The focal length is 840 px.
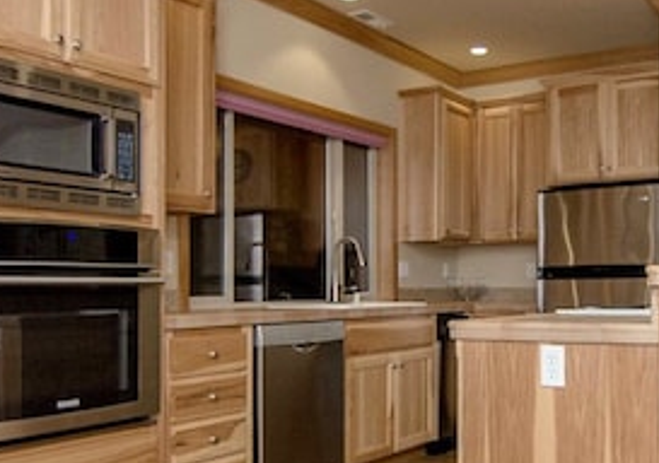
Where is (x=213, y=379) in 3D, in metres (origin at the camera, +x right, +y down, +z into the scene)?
(-0.44, 0.59, 3.40)

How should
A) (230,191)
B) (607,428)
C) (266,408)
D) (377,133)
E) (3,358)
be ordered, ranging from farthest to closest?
(377,133), (230,191), (266,408), (3,358), (607,428)

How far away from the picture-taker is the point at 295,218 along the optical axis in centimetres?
506

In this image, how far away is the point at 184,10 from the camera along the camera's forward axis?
3829mm

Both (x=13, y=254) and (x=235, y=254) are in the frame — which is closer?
(x=13, y=254)

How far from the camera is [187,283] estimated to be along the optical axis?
13.6 ft

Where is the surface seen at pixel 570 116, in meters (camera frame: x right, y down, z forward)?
(1.53, -0.73, 5.16)

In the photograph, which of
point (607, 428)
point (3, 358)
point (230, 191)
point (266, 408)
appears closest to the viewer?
point (607, 428)

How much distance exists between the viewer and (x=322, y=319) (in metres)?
3.91

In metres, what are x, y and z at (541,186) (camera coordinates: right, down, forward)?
(1.47, -0.31, 5.65)

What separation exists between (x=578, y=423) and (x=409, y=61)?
13.0 feet

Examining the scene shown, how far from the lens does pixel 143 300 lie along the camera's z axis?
305 cm

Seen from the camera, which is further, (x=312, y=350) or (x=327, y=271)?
(x=327, y=271)

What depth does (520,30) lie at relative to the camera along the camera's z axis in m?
5.22

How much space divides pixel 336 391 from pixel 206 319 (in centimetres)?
87

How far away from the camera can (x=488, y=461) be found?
90.3 inches

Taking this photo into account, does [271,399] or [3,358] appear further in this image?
[271,399]

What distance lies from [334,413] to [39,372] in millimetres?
1564

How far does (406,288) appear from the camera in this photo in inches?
224

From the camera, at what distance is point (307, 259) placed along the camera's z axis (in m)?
5.14

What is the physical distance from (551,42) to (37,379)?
3998mm

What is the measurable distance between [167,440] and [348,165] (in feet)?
8.89

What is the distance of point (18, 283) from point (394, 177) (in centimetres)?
327
